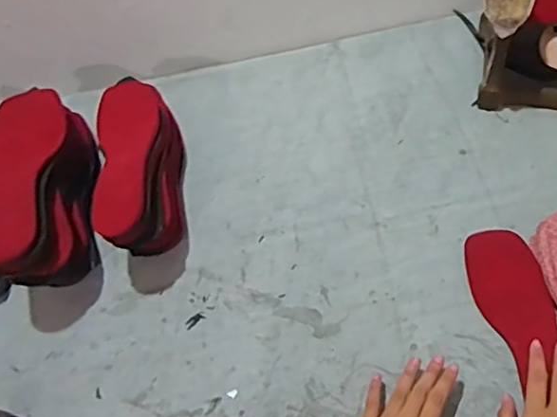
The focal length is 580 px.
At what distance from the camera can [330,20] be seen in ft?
2.757

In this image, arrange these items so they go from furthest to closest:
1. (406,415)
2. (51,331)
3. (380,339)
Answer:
(51,331) → (380,339) → (406,415)

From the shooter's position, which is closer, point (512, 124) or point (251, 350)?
point (251, 350)

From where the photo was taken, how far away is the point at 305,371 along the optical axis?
647 millimetres

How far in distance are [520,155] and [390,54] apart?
258mm

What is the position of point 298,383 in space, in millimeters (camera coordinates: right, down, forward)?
(25, 188, 643)

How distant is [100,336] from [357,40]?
0.538 metres

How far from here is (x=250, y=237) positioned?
2.446ft

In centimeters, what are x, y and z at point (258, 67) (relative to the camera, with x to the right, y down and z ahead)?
(-2.6, -21.0, 87.2)

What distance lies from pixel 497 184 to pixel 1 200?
1.838ft

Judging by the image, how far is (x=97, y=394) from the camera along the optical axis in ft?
2.254

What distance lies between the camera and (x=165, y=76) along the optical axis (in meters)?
0.910

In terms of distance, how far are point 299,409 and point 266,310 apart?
0.391 feet

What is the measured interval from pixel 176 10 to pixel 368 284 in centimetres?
45.1

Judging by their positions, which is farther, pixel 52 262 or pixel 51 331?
pixel 51 331

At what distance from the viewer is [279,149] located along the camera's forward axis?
2.634 feet

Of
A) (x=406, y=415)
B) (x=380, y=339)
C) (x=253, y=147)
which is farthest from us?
(x=253, y=147)

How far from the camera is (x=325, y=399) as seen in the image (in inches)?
24.74

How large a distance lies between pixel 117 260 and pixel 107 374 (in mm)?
138

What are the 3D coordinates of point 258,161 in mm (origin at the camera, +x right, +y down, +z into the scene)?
(-23, -64, 798)

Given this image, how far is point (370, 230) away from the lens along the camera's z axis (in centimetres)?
71.2

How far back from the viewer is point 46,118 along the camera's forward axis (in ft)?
2.523

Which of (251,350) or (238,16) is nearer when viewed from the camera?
(251,350)
